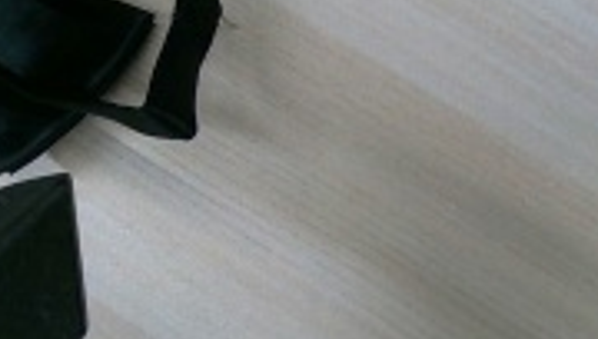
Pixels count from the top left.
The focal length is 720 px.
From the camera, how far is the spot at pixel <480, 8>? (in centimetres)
Maybe 15.7 centimetres.
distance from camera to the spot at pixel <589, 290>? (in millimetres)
150 millimetres from the camera.
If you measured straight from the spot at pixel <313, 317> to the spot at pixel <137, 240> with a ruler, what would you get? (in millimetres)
I'd say 45 millimetres.
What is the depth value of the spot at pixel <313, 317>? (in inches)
Around 6.4 inches.
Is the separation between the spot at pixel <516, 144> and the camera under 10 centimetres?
No.
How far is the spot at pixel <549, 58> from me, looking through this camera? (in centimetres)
Approximately 15.4 centimetres.
